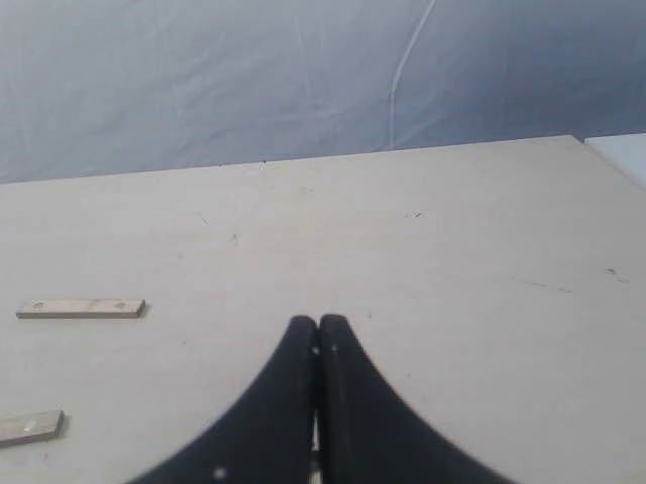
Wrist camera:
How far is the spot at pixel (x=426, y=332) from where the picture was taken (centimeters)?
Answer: Approx. 38.5 centimeters.
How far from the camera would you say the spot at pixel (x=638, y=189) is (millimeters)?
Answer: Approx. 551 millimeters.
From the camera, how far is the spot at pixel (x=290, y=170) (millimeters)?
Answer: Approx. 648 millimeters.
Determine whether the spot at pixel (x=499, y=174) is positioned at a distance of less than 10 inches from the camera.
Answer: No.
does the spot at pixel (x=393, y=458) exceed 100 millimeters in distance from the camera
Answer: No.
